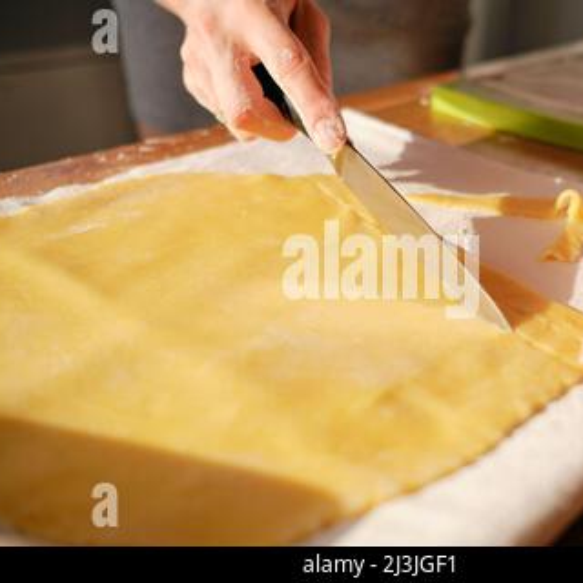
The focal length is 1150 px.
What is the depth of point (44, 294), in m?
0.628
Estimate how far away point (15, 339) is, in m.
0.596
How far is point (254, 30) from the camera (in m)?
0.722
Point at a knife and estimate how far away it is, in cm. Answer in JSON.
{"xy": [396, 212], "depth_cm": 67.4}
